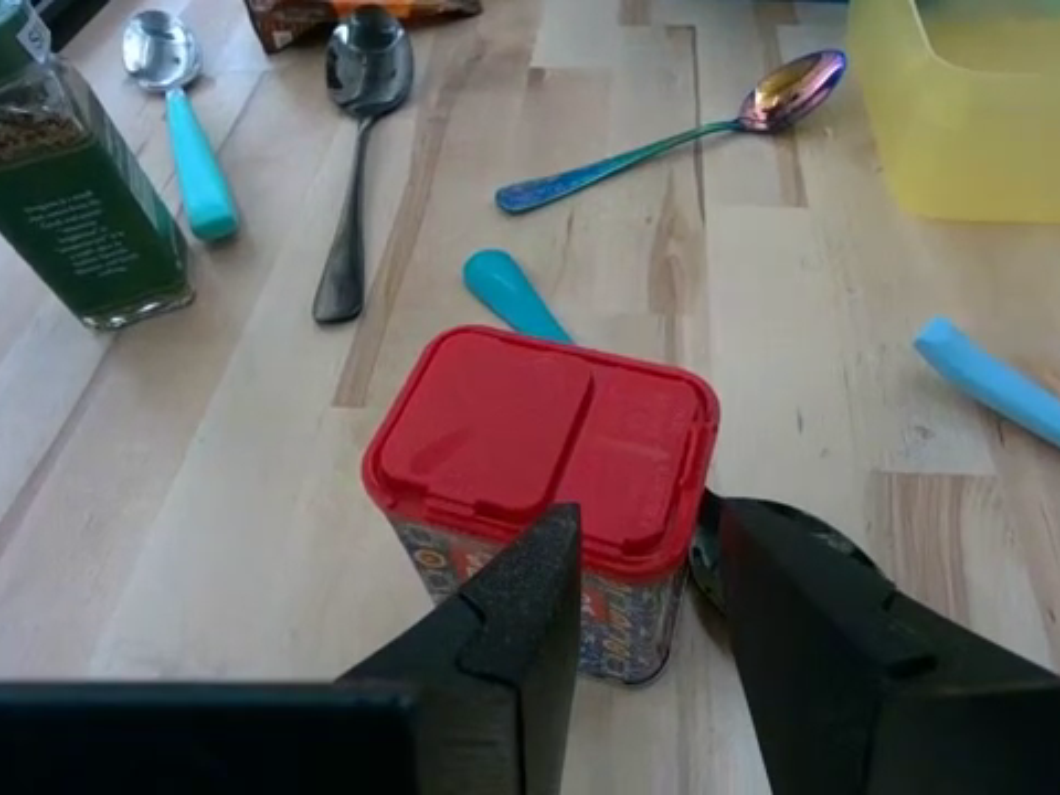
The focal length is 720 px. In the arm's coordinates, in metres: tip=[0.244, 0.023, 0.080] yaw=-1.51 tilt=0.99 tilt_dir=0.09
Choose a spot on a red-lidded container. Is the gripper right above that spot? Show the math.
Red-lidded container: pixel (535, 478)
Going straight down, the gripper lands at: (649, 592)
Error right in the image ≈ -0.021 m
Error up in the image ≈ 0.019 m
Image right, in the arm's axes = (cos(yaw), sin(yaw)) = (cos(-1.51), sin(-1.51)) = (0.061, -0.998)
Image up, in the arm's axes = (-sin(yaw), cos(yaw)) = (0.998, 0.061)
Move = error right × image right + error up × image up = -0.021 × (0.061, -0.998) + 0.019 × (0.998, 0.061) = (0.018, 0.022) m
Target = tip + move = (0.244, 0.023) + (0.018, 0.022) = (0.262, 0.045) m
Distance to move = √(0.018² + 0.022²) = 0.028 m
Lined up (within 0.02 m)? 0.028 ≥ 0.02, so no
